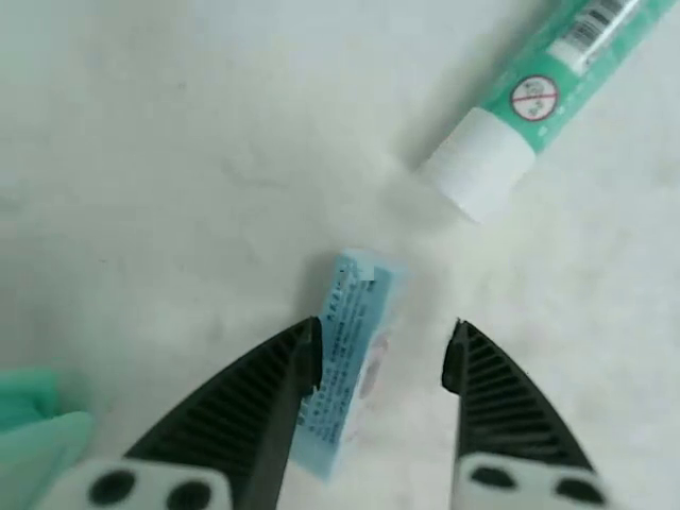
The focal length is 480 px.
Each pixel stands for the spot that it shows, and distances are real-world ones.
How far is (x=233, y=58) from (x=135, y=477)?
4.08 inches

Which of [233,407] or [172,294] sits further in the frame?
[172,294]

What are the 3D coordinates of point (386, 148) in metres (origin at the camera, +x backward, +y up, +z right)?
(-0.132, 0.030, 0.010)

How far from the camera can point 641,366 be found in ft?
0.465

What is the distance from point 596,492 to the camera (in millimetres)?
78

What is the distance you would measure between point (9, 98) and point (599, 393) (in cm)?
19.1

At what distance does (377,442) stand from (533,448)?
0.227ft

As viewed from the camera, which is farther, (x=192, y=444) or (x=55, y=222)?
(x=55, y=222)

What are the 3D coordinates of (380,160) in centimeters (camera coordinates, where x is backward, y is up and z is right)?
(-13.2, 2.6, 0.9)

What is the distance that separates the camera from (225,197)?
13.7 cm

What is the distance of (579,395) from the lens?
5.65 inches

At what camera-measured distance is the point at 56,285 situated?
0.143m

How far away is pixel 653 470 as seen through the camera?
0.146m

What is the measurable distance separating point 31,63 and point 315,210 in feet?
0.290

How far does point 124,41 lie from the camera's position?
0.427 feet

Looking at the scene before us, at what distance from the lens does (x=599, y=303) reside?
139 millimetres

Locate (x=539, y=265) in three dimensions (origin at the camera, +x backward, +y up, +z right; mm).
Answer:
(-138, -3, 54)

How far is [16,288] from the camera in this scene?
0.144m

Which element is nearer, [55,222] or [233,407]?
[233,407]

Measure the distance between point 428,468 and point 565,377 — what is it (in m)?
0.050

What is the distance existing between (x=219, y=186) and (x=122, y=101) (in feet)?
0.113
